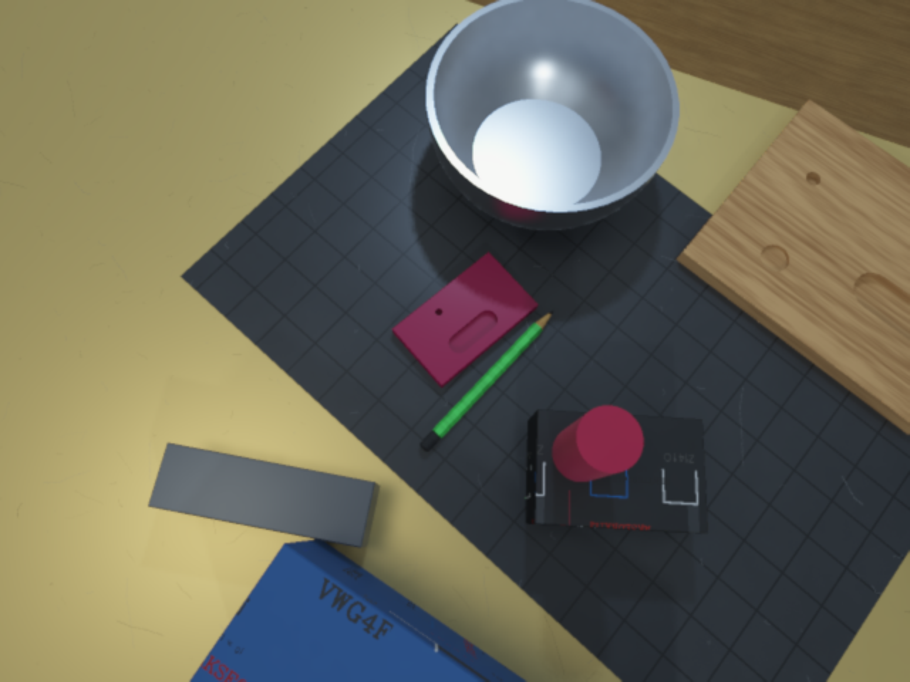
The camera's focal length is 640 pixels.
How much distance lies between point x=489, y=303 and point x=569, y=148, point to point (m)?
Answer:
0.13
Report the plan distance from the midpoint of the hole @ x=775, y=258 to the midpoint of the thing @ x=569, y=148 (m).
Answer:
0.18
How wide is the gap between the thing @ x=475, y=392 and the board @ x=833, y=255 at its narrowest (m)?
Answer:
0.09
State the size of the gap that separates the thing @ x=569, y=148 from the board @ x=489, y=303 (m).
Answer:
0.02
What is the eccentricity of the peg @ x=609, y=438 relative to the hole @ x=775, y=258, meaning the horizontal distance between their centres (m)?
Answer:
0.20
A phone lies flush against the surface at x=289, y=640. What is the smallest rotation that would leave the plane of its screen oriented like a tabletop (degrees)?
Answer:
0
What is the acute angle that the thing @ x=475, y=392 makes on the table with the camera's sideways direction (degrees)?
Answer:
47
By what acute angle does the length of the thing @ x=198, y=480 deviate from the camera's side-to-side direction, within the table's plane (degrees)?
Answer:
10
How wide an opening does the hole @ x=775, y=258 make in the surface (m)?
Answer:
0.02
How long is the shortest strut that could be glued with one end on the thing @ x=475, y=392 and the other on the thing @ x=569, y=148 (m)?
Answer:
0.05
